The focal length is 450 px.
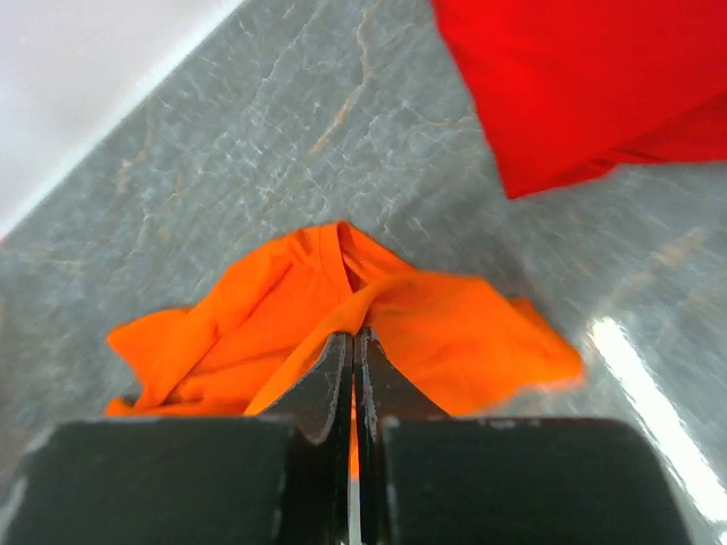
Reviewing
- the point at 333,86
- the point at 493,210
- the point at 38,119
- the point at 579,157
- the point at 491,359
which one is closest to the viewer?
the point at 579,157

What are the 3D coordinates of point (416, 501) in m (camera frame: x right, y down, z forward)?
(0.004, 0.016, 0.031)

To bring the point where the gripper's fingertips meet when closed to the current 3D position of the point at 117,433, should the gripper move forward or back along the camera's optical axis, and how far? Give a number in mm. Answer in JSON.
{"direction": "back", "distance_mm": 115}

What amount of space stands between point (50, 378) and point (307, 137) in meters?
0.427

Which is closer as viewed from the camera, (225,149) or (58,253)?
(225,149)

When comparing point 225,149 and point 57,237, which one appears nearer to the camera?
point 225,149

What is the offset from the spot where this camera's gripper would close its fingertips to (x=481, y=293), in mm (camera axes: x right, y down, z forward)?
(78, -8, 134)

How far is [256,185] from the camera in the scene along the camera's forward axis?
403 millimetres

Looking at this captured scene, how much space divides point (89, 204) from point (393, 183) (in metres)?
0.362

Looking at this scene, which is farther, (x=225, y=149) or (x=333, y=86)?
(x=225, y=149)

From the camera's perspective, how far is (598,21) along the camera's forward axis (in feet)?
0.886

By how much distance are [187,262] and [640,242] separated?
15.03 inches

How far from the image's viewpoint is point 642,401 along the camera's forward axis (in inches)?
11.12

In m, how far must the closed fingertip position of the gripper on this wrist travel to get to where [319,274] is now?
0.222

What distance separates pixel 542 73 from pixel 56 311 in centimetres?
55.8

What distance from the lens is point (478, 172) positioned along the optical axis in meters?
0.324

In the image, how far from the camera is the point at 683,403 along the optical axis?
274mm

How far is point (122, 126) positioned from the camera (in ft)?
1.560

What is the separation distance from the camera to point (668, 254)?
10.91 inches

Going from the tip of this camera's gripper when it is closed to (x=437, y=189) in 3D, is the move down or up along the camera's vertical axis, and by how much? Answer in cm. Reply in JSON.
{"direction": "up", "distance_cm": 8.5}

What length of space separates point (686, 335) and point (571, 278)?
0.074 metres

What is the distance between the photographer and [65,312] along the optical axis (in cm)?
51.1

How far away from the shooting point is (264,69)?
401mm

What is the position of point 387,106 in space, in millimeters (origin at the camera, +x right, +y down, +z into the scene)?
(21, -133, 353)

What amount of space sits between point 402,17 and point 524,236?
0.198 meters

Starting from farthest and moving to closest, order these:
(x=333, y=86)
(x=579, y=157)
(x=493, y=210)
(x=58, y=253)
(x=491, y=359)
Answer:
1. (x=58, y=253)
2. (x=333, y=86)
3. (x=493, y=210)
4. (x=491, y=359)
5. (x=579, y=157)

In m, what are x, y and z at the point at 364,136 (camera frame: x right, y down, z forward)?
(0.002, -0.111, 0.361)
